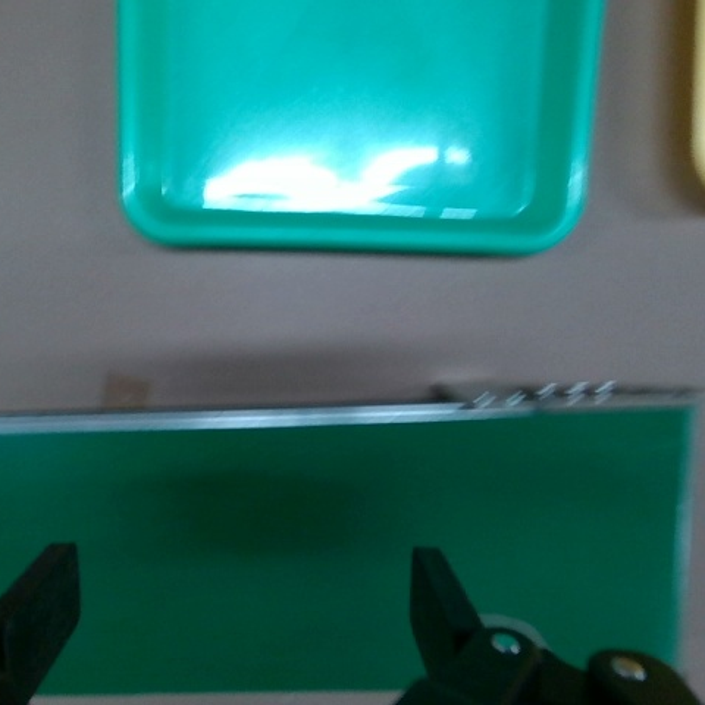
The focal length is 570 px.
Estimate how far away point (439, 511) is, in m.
0.283
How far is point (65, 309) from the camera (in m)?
0.345
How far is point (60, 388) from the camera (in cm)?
35.3
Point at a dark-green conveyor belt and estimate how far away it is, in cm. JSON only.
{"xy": [253, 544], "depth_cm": 28.8}
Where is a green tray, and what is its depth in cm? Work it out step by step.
Location: (348, 132)
Edge pixels: (118, 127), (591, 127)
Size in the image = 591 − 118 = 473 px
Real size ≈ 25.1 cm
Distance from the camera = focal length × real size / size in the image = 570 × 25.1 / 473 = 30.2 cm
